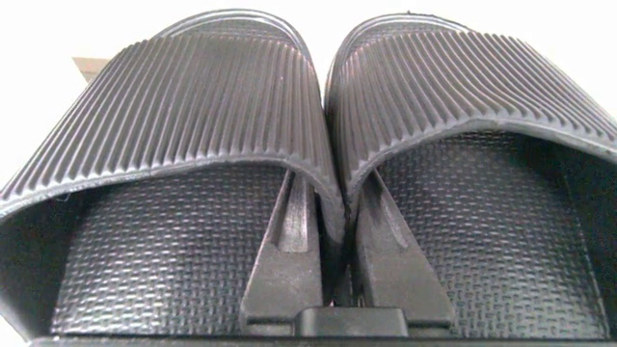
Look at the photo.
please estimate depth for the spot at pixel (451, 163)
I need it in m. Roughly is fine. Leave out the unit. 0.15
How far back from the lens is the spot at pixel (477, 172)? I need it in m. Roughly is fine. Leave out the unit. 0.15
